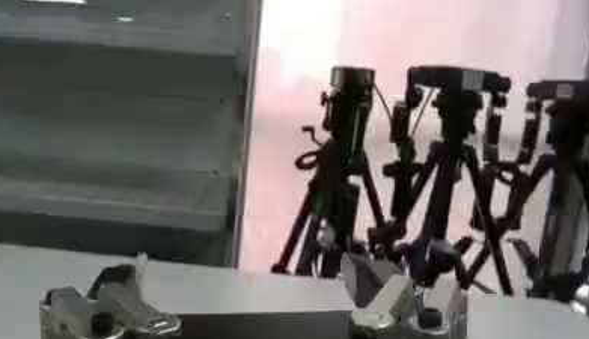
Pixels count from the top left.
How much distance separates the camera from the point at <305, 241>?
roughly 1.15m
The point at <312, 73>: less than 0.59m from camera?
no
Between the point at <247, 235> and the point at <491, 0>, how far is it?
roughly 1.03m
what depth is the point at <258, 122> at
roughly 1.46m
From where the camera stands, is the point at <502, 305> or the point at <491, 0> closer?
the point at <502, 305>
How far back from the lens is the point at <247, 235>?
roughly 1.50m
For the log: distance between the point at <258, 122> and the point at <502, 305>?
roughly 0.98m
